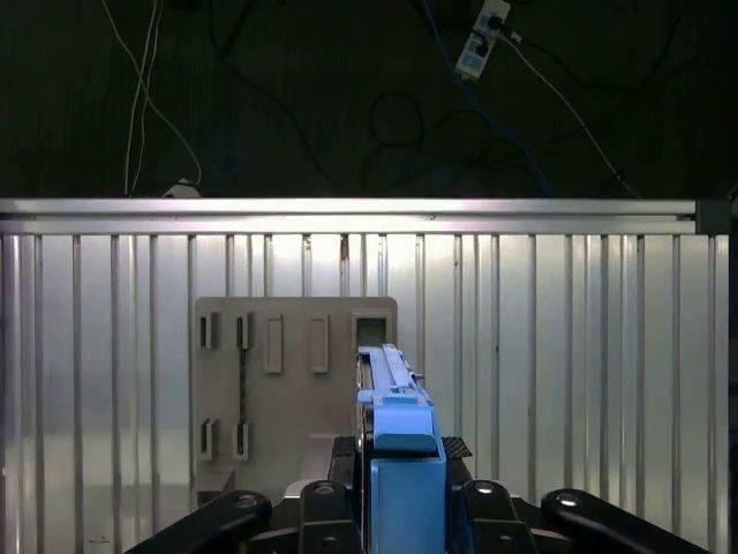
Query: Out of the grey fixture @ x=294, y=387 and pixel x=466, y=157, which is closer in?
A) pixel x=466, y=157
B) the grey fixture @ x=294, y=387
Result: B
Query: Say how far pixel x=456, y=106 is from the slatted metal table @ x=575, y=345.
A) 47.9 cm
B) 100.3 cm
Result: B
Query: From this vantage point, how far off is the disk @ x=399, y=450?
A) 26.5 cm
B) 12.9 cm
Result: B
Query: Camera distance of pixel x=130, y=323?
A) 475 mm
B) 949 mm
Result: A
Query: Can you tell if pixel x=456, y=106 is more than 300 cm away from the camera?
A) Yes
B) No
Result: B
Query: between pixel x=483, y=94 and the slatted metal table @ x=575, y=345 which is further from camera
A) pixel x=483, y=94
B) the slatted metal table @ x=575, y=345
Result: A
